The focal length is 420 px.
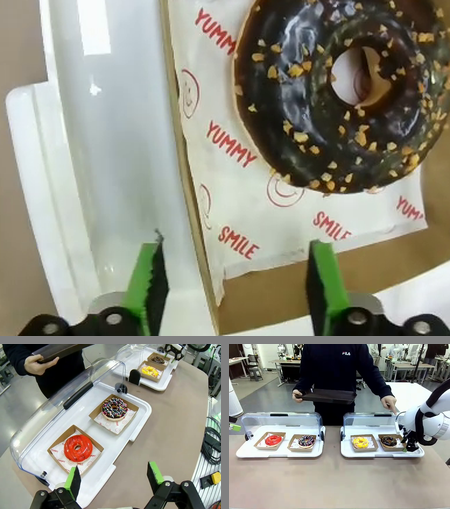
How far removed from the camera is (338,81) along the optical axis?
0.551 ft

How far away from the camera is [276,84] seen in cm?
13.7

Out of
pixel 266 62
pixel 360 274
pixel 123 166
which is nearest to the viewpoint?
pixel 266 62

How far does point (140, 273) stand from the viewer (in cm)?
12.6

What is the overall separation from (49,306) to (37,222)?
0.059 metres

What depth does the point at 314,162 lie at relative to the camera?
0.482ft

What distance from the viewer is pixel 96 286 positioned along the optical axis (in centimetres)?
15.1

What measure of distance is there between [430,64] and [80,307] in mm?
161

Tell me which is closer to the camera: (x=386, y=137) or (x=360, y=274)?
(x=386, y=137)

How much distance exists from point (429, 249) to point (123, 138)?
0.491 ft

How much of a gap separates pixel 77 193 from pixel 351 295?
96 millimetres

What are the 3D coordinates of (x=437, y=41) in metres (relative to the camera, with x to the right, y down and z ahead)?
(0.080, -0.047, 0.140)

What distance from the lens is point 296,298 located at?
0.171 meters

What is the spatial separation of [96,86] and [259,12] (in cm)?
6.3

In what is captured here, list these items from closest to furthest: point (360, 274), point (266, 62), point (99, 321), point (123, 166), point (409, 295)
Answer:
point (99, 321), point (266, 62), point (123, 166), point (360, 274), point (409, 295)

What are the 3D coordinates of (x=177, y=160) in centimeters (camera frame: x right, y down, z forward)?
(-1.8, -0.3, 16.3)

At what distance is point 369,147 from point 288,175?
32mm

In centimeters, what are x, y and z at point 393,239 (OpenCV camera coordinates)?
(8.3, 3.6, 19.6)

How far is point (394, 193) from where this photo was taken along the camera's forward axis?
7.63 inches

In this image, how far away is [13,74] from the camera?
149mm

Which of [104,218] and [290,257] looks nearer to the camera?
[104,218]

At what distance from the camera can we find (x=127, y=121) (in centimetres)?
15.3

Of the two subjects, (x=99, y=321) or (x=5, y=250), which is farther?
(x=5, y=250)
